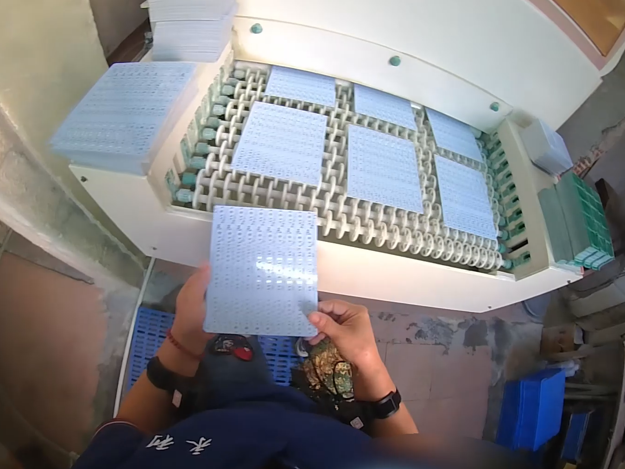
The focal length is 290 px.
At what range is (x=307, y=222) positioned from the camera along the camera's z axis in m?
0.411

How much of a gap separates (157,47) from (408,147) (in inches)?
21.01

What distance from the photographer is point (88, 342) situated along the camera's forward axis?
3.144 feet

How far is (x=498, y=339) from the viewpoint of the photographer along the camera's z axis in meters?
1.470

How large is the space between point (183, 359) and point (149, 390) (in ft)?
0.237

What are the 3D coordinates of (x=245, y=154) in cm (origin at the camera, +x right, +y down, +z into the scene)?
(-11.1, -13.7, 46.1)

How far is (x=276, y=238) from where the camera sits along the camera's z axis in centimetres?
39.5

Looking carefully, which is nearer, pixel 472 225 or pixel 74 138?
pixel 74 138

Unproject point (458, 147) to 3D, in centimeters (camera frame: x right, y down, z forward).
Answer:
(35.9, -20.9, 60.3)

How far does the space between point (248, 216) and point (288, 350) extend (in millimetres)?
977

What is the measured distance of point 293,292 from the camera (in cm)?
37.8

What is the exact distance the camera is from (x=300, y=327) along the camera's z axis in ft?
1.203

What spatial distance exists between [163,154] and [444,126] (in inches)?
24.66

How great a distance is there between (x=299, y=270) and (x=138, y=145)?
260 millimetres

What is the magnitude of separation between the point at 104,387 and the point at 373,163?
4.825ft

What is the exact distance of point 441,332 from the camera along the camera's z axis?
1402 mm

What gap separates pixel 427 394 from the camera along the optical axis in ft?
4.142

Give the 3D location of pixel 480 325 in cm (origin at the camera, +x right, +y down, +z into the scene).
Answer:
(104.2, 54.5, 145.9)

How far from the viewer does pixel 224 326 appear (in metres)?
0.341
